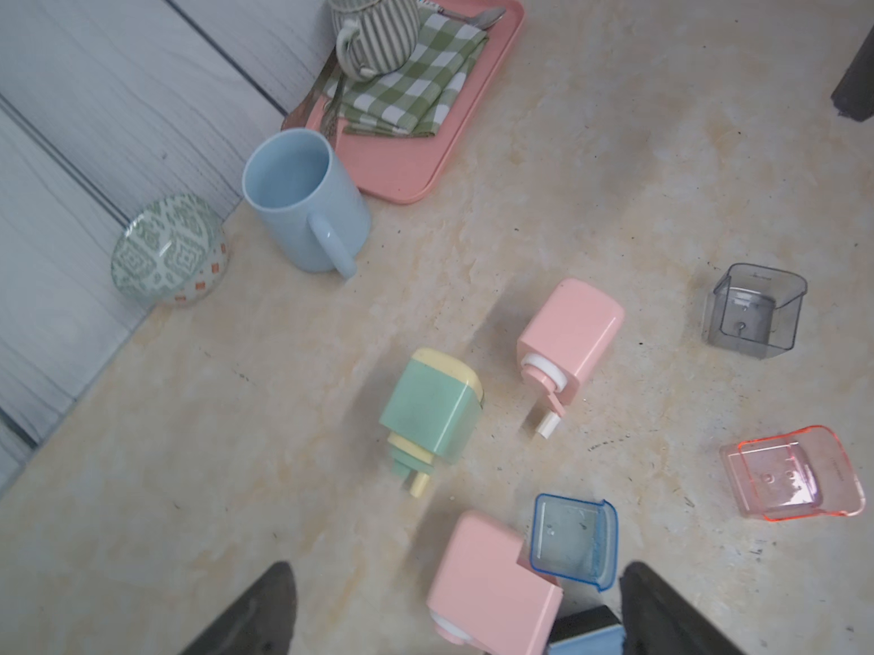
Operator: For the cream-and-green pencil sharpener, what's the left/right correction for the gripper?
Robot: 0.7 cm left
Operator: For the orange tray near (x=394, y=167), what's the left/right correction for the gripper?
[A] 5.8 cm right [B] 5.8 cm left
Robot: B
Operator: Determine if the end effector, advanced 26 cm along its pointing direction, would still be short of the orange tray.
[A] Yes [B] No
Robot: A
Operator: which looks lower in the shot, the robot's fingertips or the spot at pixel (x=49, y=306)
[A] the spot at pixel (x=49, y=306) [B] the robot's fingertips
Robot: B
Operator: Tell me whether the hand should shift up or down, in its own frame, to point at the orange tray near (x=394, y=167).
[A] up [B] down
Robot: A
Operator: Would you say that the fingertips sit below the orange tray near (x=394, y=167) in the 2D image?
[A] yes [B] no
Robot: A
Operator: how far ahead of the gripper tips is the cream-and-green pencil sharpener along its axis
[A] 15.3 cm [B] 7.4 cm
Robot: A
